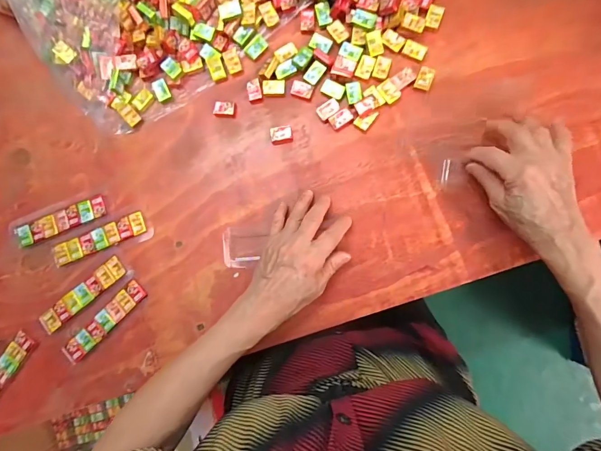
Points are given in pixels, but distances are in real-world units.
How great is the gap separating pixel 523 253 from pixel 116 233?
18.35 inches

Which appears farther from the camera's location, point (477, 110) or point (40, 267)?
point (40, 267)

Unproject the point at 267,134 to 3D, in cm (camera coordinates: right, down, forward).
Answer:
(-4.0, -10.9, 42.9)

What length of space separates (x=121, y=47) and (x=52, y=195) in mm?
202

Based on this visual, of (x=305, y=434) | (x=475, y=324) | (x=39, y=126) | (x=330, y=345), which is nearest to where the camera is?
(x=305, y=434)

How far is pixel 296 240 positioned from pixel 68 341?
309mm

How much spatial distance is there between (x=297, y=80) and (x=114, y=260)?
12.01 inches

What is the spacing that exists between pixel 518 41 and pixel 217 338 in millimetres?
457

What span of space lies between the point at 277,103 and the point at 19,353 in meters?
0.437

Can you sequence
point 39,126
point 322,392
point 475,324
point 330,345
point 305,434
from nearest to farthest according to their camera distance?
point 305,434 < point 322,392 < point 330,345 < point 39,126 < point 475,324

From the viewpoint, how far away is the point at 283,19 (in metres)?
0.432

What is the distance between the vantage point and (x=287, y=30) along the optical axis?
0.429 meters

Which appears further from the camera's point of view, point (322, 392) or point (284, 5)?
point (284, 5)

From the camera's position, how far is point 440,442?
26.4 centimetres

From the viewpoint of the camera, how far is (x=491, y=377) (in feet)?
3.322

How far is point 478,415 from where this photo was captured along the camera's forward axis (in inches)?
11.32

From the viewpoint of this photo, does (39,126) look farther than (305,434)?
Yes

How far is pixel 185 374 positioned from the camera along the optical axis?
34.7cm

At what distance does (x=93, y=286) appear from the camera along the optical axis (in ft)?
1.406

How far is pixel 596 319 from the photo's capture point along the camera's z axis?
0.314 metres

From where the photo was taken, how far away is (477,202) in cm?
39.2

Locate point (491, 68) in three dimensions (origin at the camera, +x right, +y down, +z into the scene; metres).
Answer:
(0.213, -0.174, 0.399)

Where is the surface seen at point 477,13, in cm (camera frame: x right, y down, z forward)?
(20.1, -24.0, 40.5)
